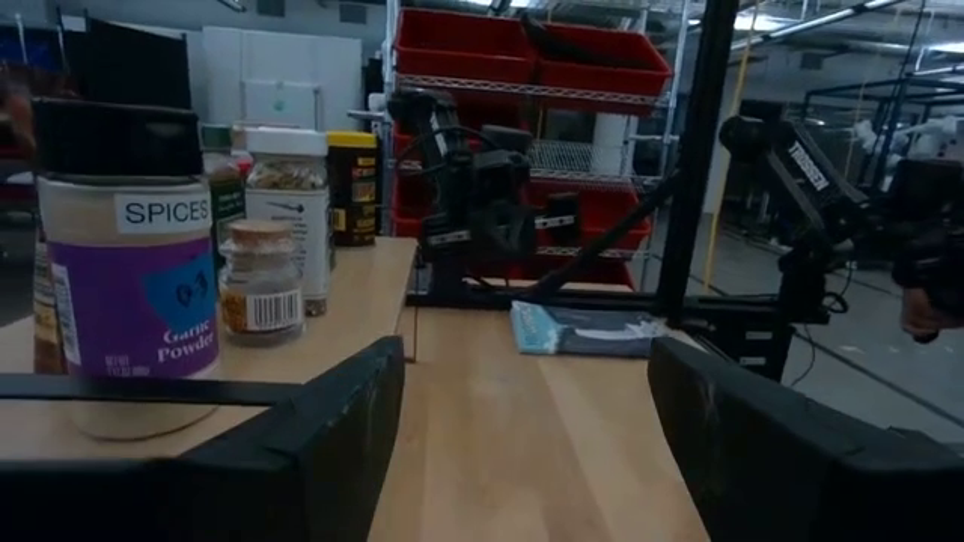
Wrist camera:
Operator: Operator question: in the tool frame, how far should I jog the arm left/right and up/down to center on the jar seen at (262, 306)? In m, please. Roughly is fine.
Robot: Move the gripper 0.12 meters left and 0.04 meters down.
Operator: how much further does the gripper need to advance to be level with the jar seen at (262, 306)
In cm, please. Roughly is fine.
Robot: Looks like 12 centimeters.
